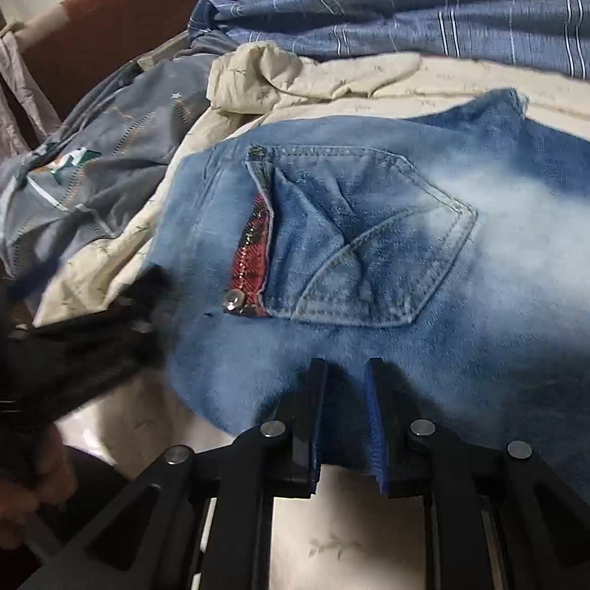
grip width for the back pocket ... 0.099 m
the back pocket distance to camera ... 0.137 m
